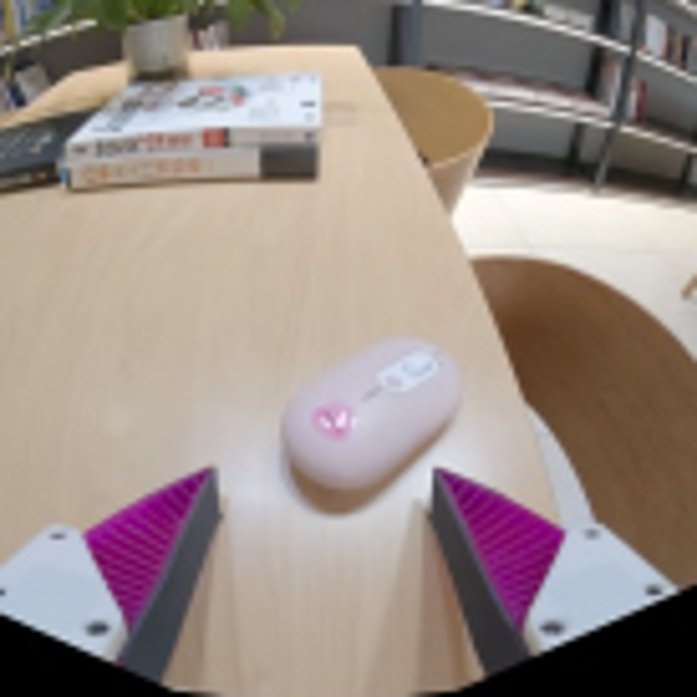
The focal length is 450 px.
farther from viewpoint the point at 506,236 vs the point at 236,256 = The point at 506,236
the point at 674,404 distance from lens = 29.5 centimeters
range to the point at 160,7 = 43.2 centimeters
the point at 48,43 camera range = 139.8 centimeters
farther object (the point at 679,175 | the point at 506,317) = The point at 679,175
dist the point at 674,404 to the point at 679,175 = 304.3 centimeters
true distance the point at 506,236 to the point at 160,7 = 153.9 centimeters
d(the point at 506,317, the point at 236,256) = 26.3 centimeters
